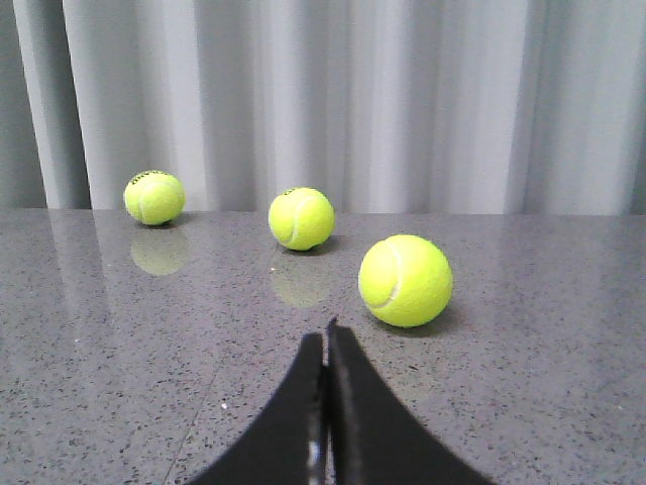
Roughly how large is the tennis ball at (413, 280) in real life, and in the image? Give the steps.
Physical span ~ 6.5 cm
Endpoints: (358, 280), (451, 280)
Apparent span = 451 - 358 = 93 px
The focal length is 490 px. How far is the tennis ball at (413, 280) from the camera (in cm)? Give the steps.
Depth = focal length * physical span / apparent span = 490 * 6.5 / 93 = 34.2 cm
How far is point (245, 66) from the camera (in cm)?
63.0
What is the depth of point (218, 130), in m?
0.648
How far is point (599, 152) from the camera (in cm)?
62.8
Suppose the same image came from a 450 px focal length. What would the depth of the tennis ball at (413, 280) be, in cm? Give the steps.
Depth = focal length * physical span / apparent span = 450 * 6.5 / 93 = 31.5 cm
